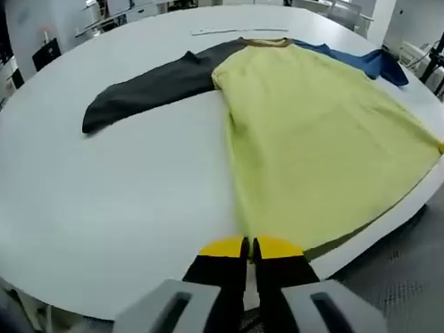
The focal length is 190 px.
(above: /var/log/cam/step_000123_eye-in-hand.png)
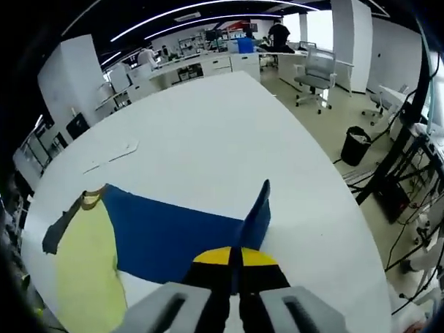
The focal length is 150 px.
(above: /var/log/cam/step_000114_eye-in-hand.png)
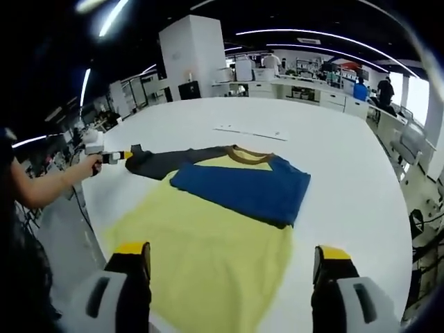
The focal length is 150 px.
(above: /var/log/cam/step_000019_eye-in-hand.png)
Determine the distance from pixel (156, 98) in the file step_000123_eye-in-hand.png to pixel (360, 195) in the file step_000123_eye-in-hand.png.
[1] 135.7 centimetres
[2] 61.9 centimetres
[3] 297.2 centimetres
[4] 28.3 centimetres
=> 4
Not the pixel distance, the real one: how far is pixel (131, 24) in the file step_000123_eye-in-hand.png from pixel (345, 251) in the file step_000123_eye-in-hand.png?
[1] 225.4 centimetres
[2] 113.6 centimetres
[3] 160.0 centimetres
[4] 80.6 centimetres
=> 2
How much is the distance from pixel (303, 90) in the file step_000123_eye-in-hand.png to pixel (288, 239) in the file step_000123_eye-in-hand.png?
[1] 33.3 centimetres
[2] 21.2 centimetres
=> 2
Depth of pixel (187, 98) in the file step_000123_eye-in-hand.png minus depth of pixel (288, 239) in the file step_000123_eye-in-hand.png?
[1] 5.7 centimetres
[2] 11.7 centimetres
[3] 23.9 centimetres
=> 2
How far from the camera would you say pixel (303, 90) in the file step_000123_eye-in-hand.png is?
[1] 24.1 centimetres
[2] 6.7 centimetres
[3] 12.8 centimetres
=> 1
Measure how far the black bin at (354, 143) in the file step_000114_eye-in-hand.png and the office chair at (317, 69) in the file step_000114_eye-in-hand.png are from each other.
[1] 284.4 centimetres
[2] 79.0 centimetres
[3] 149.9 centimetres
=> 3
